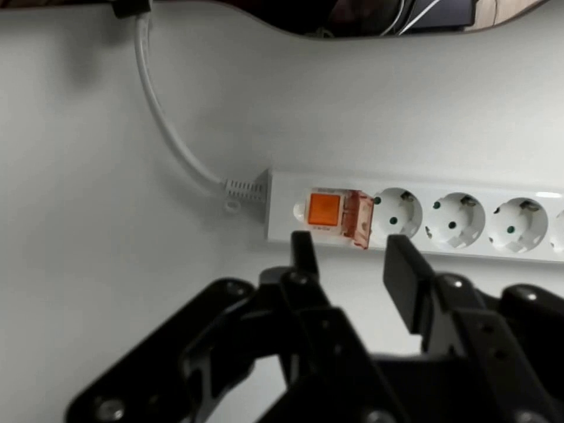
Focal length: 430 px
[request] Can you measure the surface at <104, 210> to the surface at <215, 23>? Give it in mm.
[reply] 158
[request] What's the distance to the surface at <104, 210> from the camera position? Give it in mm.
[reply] 321
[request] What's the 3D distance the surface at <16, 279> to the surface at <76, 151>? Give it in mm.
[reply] 115
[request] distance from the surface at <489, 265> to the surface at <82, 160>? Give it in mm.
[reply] 316
